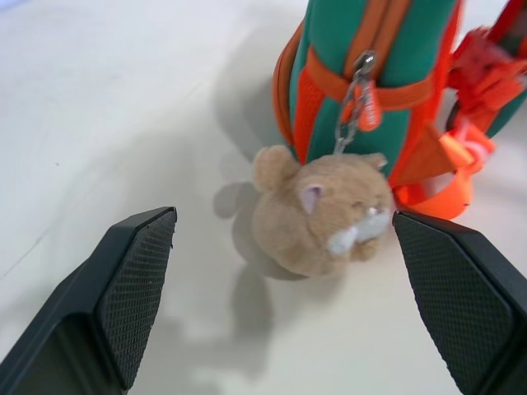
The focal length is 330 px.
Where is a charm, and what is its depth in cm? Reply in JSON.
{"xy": [317, 215], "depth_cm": 14.1}
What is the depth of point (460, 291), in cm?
7.1
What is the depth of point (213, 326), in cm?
16.1
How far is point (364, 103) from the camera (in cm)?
13.9
